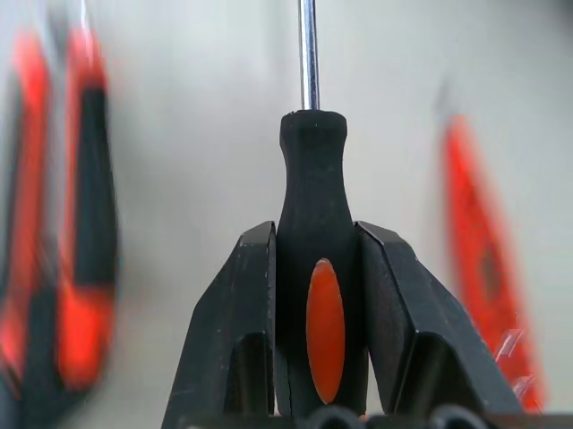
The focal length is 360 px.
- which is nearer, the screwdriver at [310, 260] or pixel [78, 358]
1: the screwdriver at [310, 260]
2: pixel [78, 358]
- 1
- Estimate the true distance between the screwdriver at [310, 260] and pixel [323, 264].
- 0.3 centimetres
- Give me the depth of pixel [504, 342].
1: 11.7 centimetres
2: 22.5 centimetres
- 1
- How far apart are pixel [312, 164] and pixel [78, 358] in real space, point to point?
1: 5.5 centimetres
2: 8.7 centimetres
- 2
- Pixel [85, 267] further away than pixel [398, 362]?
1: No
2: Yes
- 2
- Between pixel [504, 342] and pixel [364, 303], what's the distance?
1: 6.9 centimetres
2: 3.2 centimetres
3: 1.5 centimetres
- 1
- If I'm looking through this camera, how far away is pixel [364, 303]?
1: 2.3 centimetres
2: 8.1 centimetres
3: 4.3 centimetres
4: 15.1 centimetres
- 2
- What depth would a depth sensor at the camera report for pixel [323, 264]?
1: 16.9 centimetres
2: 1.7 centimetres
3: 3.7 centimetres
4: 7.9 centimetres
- 4
